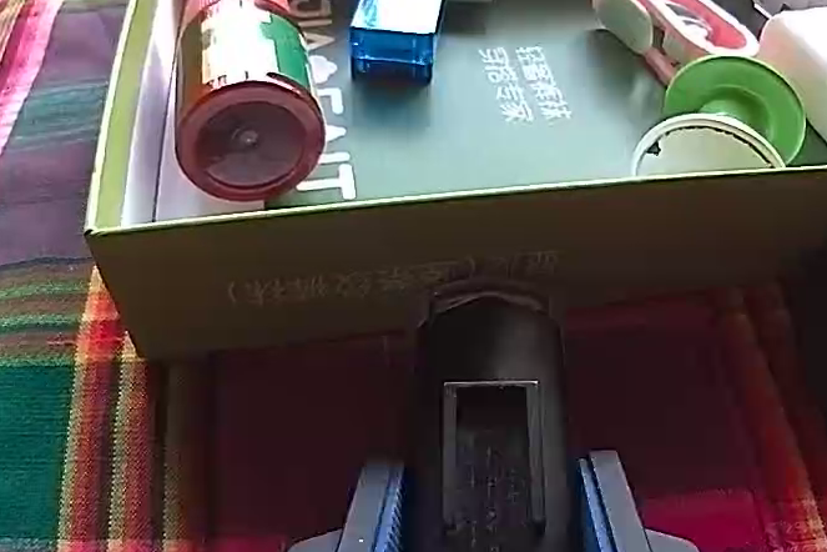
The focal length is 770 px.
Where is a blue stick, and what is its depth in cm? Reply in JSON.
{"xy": [407, 10], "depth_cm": 18.9}
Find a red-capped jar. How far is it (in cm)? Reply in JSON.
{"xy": [238, 79], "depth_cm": 14.1}
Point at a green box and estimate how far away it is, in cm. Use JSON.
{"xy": [550, 254], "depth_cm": 13.7}
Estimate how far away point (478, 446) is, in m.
0.112
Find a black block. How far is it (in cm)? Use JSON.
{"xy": [488, 503], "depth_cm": 10.6}
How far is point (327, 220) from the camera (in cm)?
11.9
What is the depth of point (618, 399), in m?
0.144
